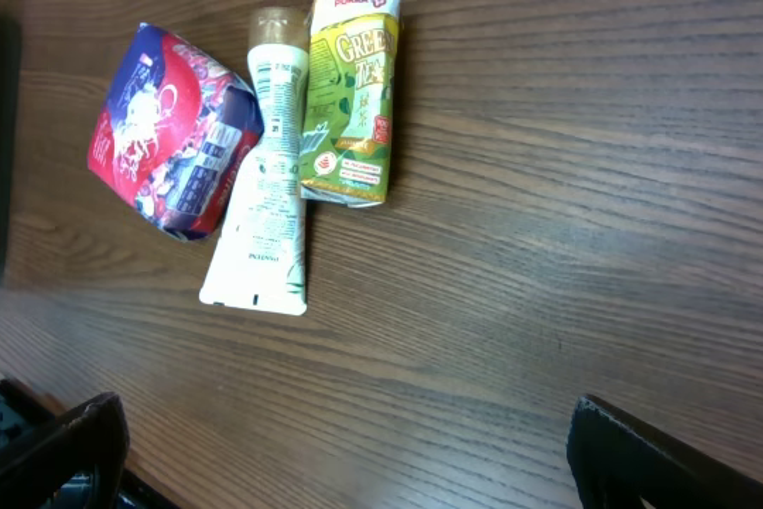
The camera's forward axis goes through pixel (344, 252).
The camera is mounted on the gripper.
Q1. Give the vector from the gripper fingertips to the cream tube in cm, in the camera frame with x right, y down, z forward.
A1. (-6.3, -2.0, 23.3)

Q2. Give the coordinates of the packet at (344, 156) relative to where the fingertips meet when the gripper is closed, in cm, camera axes x right, y down, z forward.
A2. (0.0, -9.2, 18.0)

